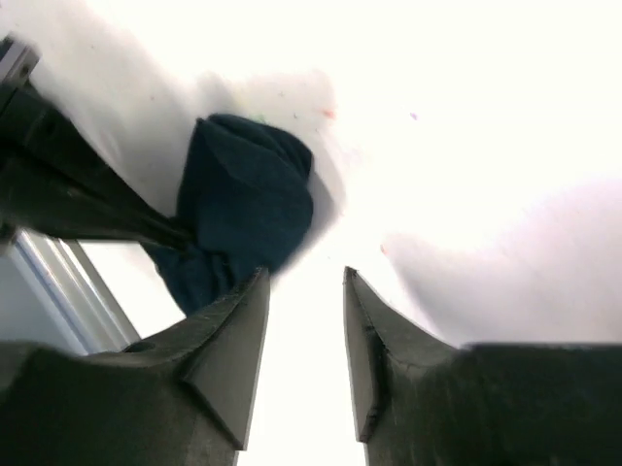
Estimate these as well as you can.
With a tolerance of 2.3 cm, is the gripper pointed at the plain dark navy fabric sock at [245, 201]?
Nope
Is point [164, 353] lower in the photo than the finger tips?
Yep.
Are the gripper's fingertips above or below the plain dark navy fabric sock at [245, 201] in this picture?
The gripper's fingertips appear below the plain dark navy fabric sock at [245, 201] in the picture.
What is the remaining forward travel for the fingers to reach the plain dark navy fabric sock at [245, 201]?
5.8 cm along the approach axis.
